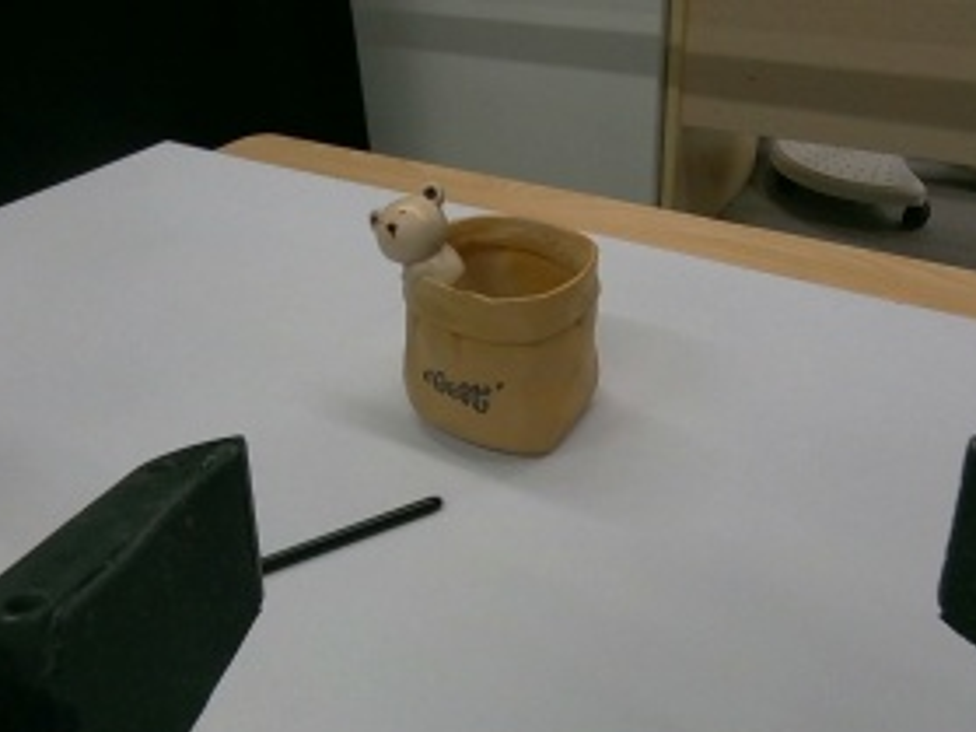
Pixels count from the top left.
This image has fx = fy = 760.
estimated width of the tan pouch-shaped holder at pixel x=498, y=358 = 2.9 inches
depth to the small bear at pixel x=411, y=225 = 10.9 inches
